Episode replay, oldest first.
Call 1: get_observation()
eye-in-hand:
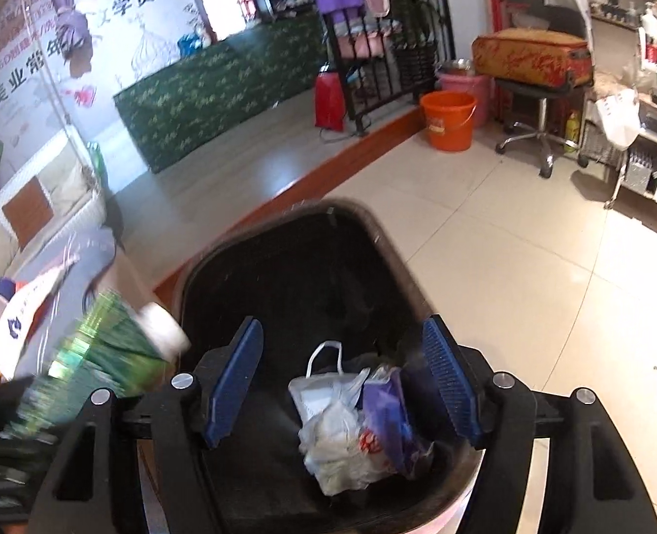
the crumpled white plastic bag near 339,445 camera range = 13.9in.
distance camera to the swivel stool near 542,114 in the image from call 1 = 41.7in.
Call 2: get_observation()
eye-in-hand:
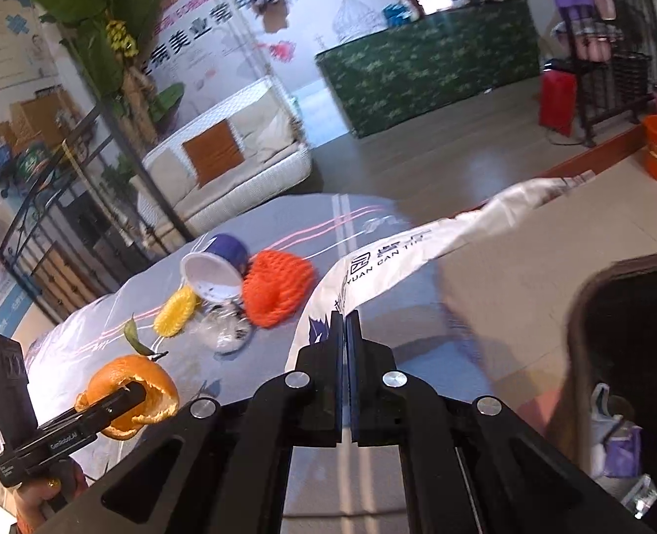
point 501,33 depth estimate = 63.3in.
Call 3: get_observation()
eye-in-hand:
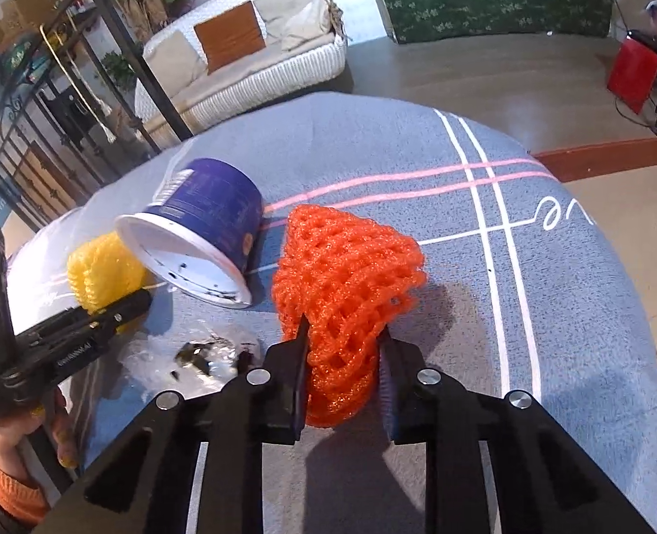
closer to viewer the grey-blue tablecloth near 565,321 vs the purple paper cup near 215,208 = The grey-blue tablecloth.
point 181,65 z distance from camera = 52.5in.
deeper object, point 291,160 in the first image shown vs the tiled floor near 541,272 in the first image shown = Point 291,160 in the first image shown.
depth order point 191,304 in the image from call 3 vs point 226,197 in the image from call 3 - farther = Point 191,304 in the image from call 3.
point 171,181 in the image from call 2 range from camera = 71.9in.
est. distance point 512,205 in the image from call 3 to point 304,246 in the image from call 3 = 4.6in.
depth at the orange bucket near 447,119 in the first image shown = 49.8in.
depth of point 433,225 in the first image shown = 43.1in.
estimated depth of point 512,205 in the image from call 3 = 5.7in.
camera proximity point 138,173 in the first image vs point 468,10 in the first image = Point 468,10 in the first image.
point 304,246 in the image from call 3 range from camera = 4.8in.
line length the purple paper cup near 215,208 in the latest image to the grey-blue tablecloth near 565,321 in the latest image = 7.1in.
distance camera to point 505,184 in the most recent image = 6.0in.
